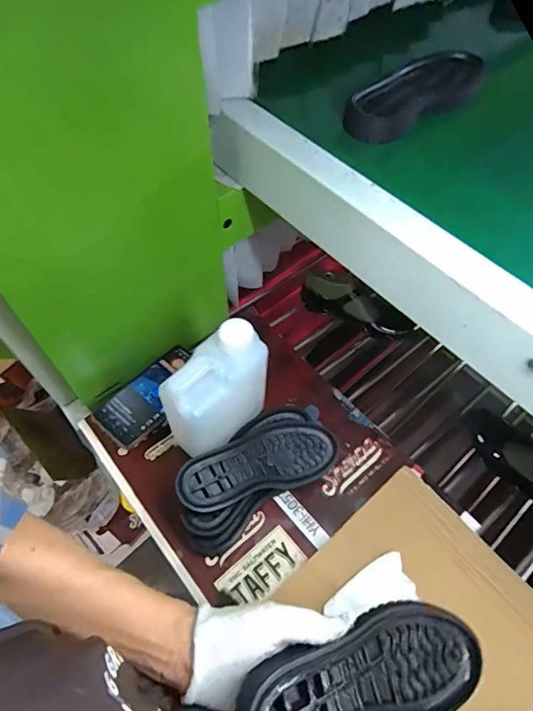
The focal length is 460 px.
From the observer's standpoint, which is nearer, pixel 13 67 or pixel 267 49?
pixel 13 67

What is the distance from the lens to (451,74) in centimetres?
54.9

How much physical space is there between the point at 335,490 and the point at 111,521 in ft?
3.006

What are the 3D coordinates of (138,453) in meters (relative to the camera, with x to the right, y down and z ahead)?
(-0.182, 0.139, 0.656)

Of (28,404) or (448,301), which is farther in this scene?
(28,404)

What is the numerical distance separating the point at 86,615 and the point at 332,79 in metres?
0.670

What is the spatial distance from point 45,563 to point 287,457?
0.330 m

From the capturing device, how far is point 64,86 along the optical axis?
1.255ft

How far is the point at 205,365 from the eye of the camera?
503 mm

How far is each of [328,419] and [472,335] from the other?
0.316m

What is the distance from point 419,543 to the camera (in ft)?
1.939

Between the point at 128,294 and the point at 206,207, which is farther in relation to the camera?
the point at 128,294

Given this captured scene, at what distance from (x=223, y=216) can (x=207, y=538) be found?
1.315ft

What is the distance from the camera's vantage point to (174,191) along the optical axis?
0.501 meters

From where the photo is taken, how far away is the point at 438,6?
66.1cm

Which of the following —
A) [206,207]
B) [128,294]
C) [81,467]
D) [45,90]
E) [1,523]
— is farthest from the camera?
[81,467]

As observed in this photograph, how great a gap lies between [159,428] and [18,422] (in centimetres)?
88.4

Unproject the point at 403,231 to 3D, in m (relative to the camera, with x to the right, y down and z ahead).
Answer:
(0.129, -0.116, 0.429)

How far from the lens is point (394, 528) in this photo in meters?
0.593

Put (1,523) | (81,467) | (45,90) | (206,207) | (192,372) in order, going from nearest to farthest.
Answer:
1. (1,523)
2. (45,90)
3. (192,372)
4. (206,207)
5. (81,467)

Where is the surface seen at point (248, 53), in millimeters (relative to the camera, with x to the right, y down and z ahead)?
(-19, -321, 484)

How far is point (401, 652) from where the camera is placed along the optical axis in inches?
14.76

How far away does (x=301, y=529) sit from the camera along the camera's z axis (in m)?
0.600
